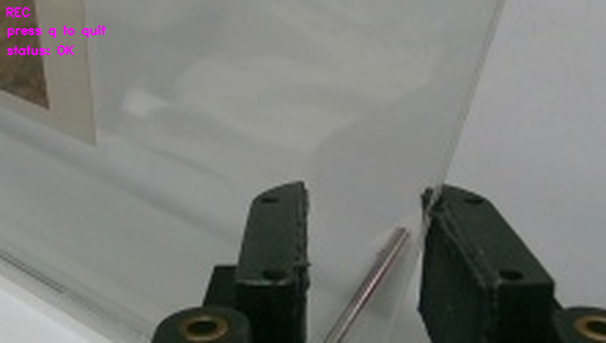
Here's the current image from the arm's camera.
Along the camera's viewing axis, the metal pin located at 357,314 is 16.6 cm out.
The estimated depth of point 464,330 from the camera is 8.3 cm.
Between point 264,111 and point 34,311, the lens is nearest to point 34,311.
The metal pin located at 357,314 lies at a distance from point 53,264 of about 10.1 cm.
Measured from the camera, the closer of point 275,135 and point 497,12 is point 275,135.
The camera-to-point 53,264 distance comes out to 19.4 cm.
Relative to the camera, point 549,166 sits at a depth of 19.8 cm.
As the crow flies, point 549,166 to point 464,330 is 13.2 cm.
